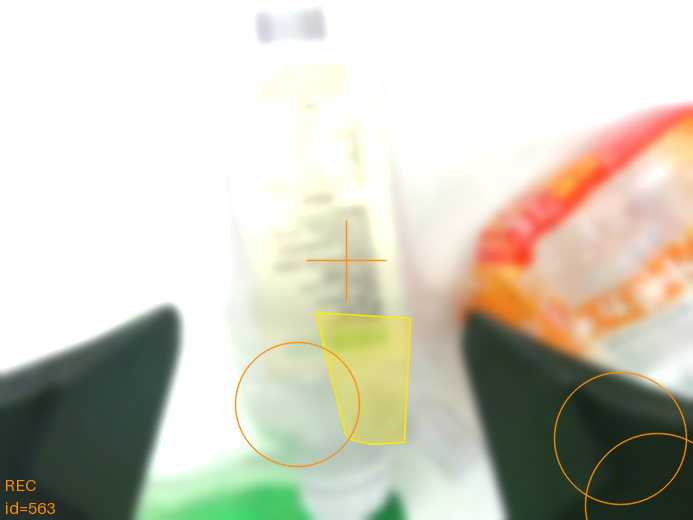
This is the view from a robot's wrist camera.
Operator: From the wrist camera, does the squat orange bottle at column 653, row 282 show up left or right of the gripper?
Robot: right
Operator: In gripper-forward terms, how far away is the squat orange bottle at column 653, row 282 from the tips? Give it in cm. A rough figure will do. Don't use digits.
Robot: four centimetres
